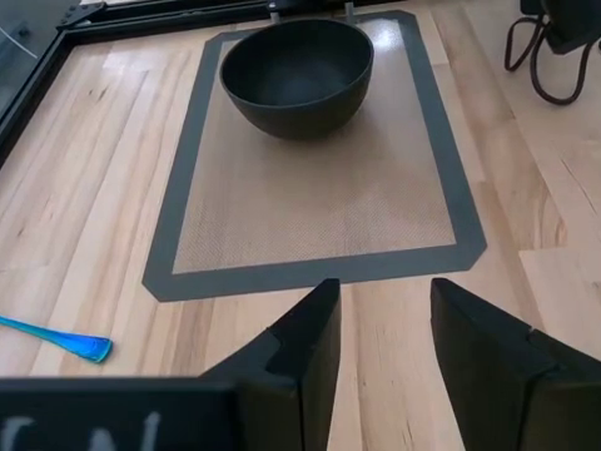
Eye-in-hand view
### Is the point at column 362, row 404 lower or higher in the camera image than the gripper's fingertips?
The point at column 362, row 404 is lower in the camera image.

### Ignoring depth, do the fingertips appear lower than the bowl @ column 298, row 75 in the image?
Yes.

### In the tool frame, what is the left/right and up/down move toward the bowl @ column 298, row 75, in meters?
In the tool frame, pointing the fingers straight at the bowl @ column 298, row 75 calls for a shift of 0.071 m to the left and 0.062 m up.

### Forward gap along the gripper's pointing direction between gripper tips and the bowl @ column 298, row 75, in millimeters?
To be level with the bowl @ column 298, row 75, the gripper must still advance 388 mm.

